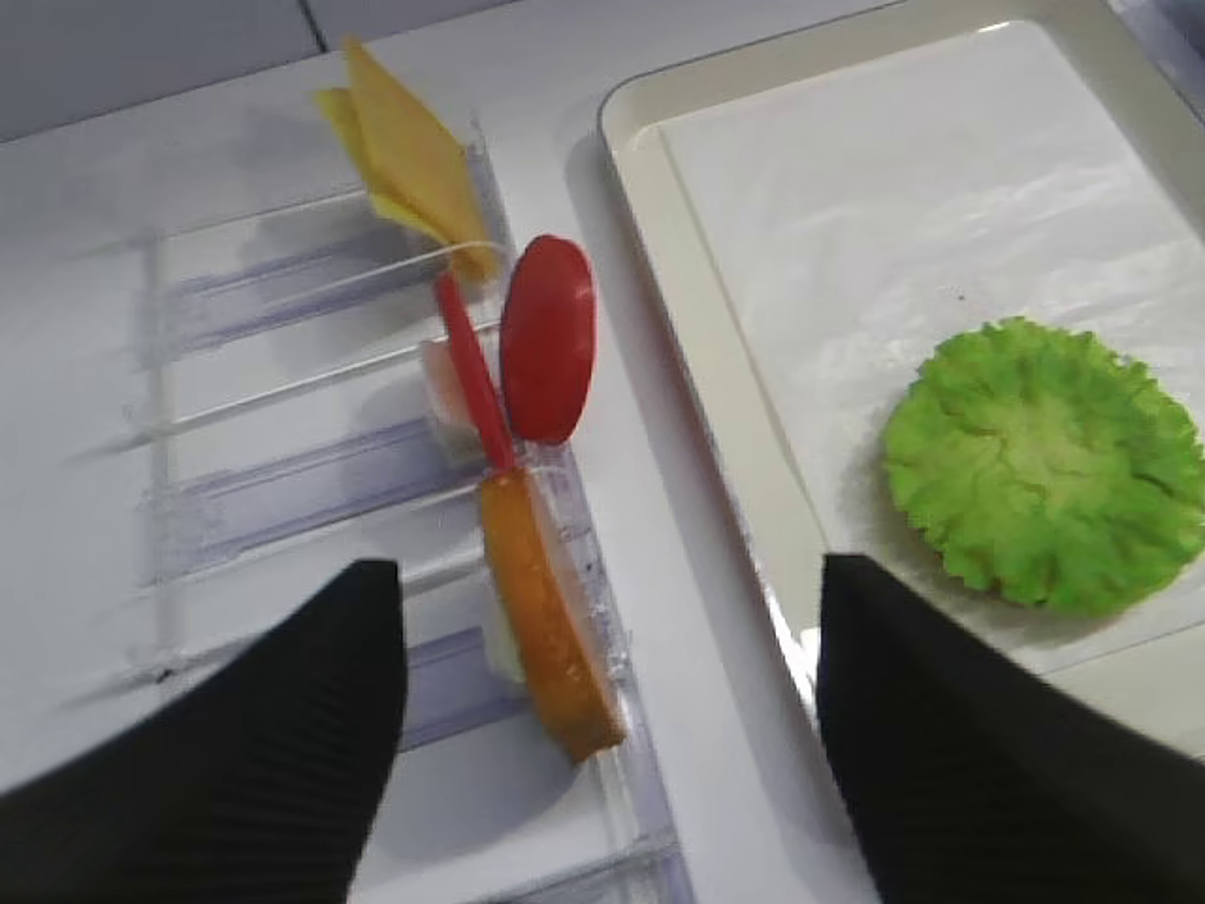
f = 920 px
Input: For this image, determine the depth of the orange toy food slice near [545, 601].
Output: 266mm
